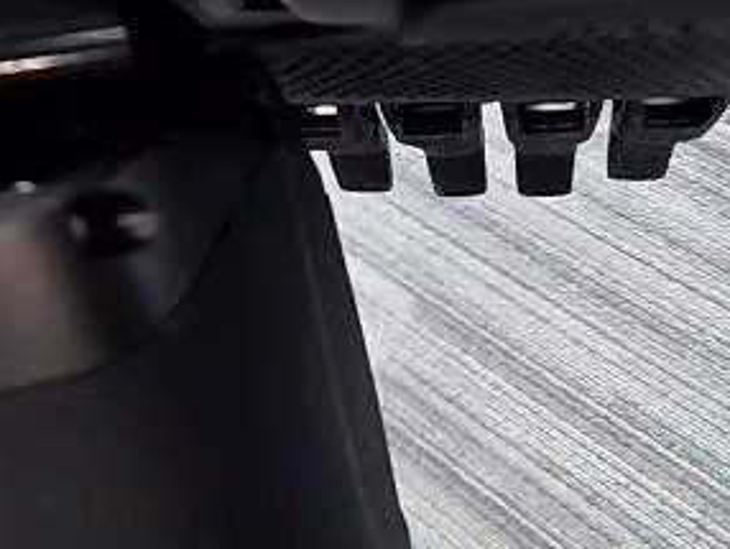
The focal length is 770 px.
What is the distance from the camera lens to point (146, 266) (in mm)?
51

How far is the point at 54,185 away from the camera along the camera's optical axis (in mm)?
50

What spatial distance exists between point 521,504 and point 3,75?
1.955ft

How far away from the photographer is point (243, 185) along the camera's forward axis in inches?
2.40

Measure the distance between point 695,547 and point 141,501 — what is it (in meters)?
0.575

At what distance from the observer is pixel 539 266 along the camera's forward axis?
625mm

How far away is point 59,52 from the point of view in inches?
2.20

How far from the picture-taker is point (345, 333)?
7.9 centimetres

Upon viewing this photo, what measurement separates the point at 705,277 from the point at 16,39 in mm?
581

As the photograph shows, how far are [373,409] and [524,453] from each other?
54.4 centimetres

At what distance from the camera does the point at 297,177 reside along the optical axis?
7.0 centimetres

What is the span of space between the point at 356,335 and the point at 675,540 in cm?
54.4

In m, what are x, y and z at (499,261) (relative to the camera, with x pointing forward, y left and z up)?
(0.643, -0.114, 0.011)

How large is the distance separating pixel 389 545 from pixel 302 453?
0.025 meters

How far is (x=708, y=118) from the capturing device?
104 millimetres

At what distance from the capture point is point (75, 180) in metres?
0.050

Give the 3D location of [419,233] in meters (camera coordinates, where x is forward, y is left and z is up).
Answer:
(0.683, -0.050, 0.037)

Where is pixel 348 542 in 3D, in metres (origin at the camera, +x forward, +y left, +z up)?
(0.069, 0.001, -0.024)
